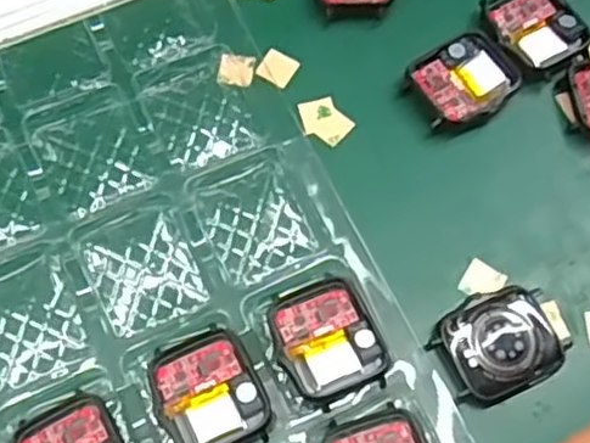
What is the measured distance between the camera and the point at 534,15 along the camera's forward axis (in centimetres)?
35.5

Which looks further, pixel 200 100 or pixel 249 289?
pixel 200 100

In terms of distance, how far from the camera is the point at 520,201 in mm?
327

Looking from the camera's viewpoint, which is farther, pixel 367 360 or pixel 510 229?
pixel 510 229

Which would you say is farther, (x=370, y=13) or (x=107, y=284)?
(x=370, y=13)

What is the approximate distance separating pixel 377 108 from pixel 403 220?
0.169ft

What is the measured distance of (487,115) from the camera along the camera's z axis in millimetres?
334

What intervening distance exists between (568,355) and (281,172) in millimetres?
137

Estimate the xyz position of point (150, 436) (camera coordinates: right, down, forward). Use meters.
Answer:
(-0.054, 0.081, 0.286)

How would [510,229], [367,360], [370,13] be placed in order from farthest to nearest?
[370,13] → [510,229] → [367,360]

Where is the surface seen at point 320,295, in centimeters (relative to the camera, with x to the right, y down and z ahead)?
(1.0, 2.9, 29.9)

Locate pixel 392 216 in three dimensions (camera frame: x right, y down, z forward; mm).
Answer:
(41, -2, 327)

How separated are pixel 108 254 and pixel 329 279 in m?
0.089

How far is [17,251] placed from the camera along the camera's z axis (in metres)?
0.310

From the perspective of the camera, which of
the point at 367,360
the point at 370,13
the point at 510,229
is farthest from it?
the point at 370,13

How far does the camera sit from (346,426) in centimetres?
28.3

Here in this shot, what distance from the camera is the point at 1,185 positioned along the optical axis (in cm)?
32.0

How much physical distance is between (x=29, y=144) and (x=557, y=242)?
22.5cm

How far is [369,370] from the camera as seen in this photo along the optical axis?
287 millimetres

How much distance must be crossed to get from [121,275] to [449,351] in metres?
0.132

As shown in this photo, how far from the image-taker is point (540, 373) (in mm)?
294

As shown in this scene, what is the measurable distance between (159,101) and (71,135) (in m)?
0.041

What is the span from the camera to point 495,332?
0.293 metres
